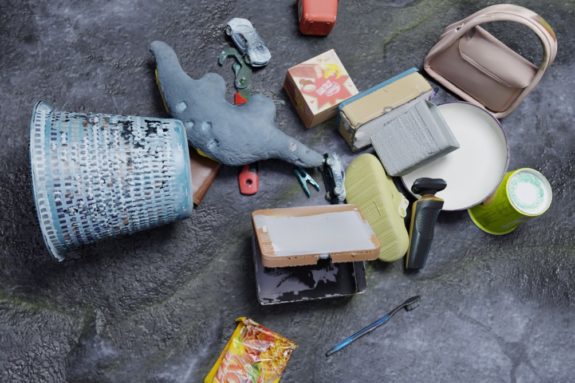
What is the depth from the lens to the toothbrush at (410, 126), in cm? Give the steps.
Edges: (370, 138), (441, 138)
Real size across the view ≈ 13.2 cm
Size in pixels = 441 - 370 = 71 px
Focal length ≈ 530 px
Distance = focal length × real size / size in pixels = 530 × 13.2 / 71 = 98.5 cm
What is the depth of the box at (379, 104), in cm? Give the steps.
Edges: (341, 135), (420, 74)
Real size across the view ≈ 17.7 cm
Size in pixels = √((420 - 341)² + (135 - 74)²) = 100 px
Distance = focal length × real size / size in pixels = 530 × 17.7 / 100 = 93.8 cm
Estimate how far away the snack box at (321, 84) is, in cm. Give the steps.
Edges: (292, 104), (347, 73)
Real size across the view ≈ 11.3 cm
Size in pixels = √((347 - 292)² + (104 - 73)²) = 63 px
Distance = focal length × real size / size in pixels = 530 × 11.3 / 63 = 95.1 cm
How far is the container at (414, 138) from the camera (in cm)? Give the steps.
Edges: (378, 156), (445, 121)
Real size across the view ≈ 12.8 cm
Size in pixels = √((445 - 378)² + (156 - 121)²) = 76 px
Distance = focal length × real size / size in pixels = 530 × 12.8 / 76 = 89.3 cm
